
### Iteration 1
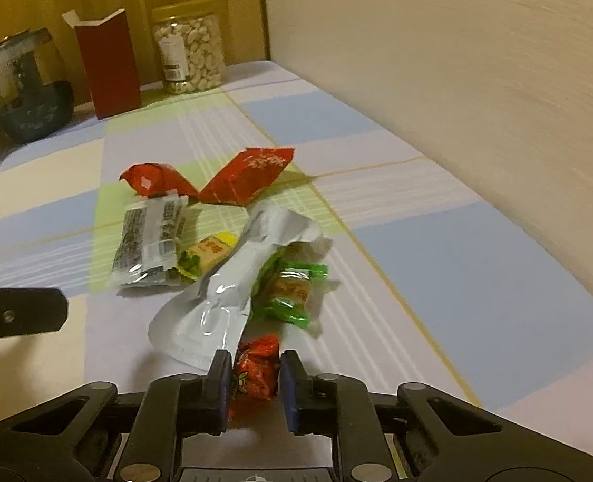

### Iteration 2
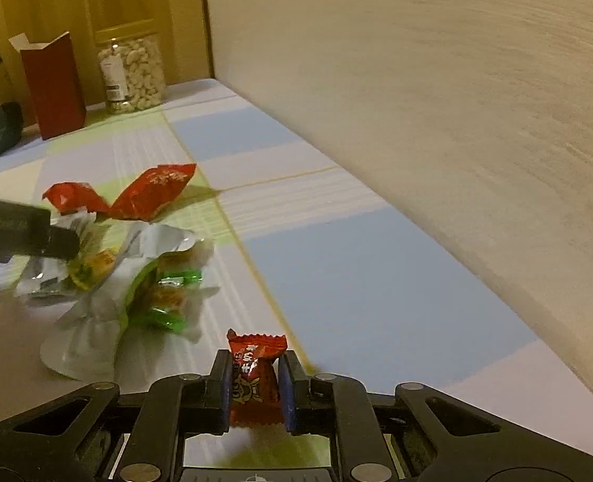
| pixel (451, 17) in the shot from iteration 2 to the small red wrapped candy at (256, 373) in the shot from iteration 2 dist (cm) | 21.2 |
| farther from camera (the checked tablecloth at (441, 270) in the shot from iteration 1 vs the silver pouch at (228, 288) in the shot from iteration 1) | checked tablecloth |
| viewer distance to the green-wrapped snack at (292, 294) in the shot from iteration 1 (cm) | 20.4 |
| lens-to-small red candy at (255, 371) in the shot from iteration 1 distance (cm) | 13.1 |
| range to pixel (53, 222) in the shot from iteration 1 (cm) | 29.6 |
